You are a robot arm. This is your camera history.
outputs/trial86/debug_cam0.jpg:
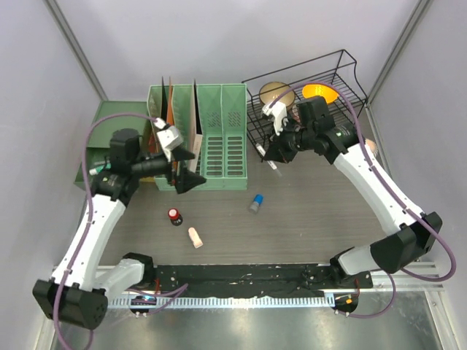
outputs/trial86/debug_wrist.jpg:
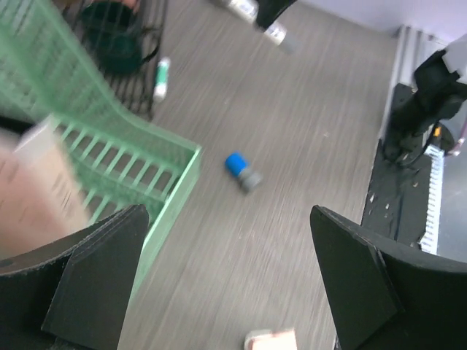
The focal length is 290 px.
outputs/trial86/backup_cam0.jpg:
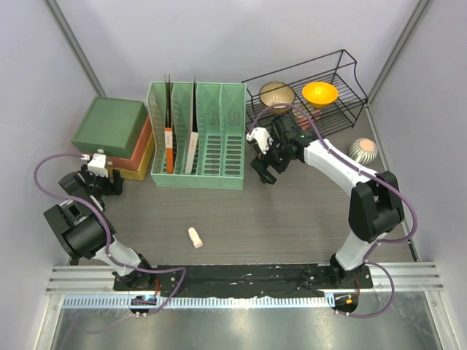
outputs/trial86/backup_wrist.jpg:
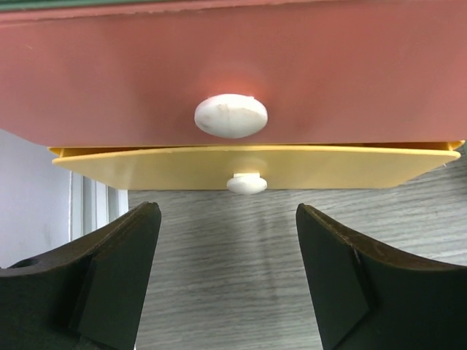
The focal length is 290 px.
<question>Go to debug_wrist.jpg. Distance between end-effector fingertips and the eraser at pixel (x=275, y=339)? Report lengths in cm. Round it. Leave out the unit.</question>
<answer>27</answer>
